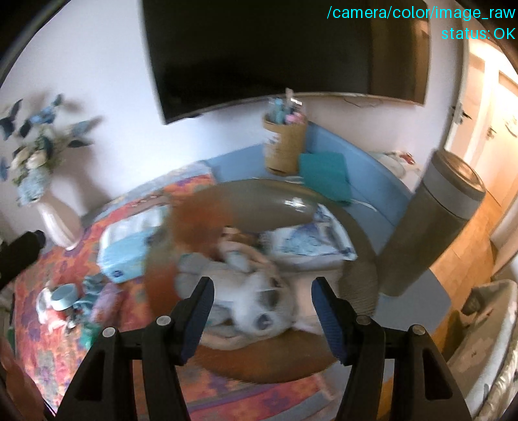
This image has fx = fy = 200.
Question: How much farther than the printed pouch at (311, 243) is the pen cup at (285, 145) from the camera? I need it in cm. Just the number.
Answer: 11.9

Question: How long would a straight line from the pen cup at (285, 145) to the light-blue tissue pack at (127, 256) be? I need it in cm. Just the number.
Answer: 33.8

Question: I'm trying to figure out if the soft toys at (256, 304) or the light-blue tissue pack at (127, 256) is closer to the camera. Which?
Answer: soft toys

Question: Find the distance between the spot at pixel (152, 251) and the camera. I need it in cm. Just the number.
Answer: 20.6

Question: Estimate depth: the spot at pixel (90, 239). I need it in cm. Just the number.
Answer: 33.0

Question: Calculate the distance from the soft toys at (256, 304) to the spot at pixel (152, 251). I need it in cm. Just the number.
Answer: 13.3

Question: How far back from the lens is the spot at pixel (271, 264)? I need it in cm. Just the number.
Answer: 23.4

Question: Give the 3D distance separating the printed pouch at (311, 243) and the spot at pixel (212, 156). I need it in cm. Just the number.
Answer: 37.8

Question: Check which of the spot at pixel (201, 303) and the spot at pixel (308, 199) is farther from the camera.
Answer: spot at pixel (308, 199)

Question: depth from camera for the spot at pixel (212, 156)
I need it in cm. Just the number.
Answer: 49.2

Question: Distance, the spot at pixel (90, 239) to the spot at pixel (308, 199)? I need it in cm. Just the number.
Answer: 46.7

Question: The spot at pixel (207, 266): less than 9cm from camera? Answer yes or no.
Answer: No

